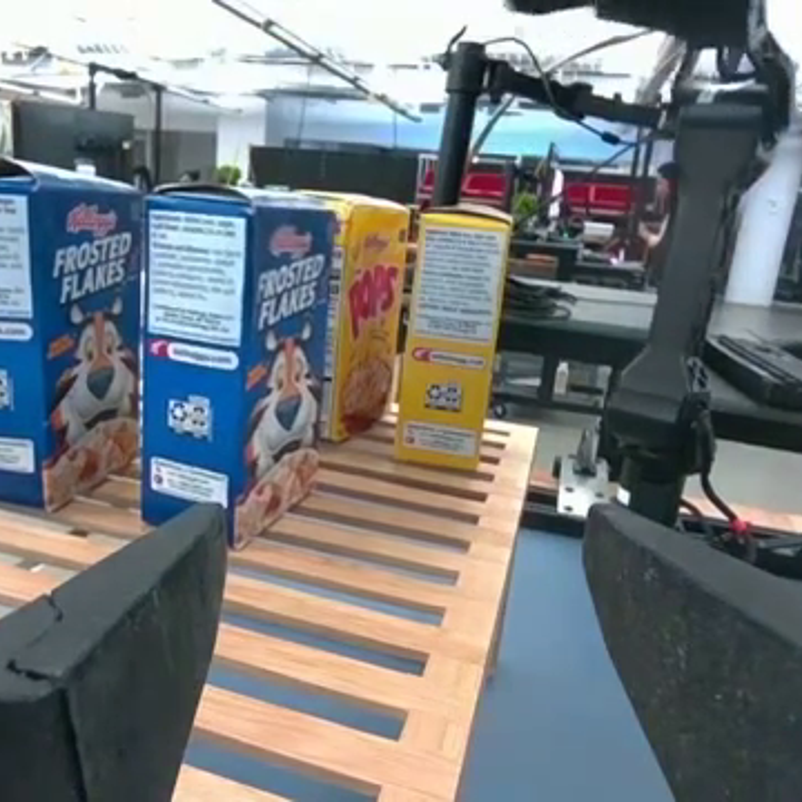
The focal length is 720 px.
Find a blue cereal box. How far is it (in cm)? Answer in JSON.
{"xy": [41, 223], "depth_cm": 24.6}
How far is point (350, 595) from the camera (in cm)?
24.2
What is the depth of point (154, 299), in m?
0.247
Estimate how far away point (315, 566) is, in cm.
25.1
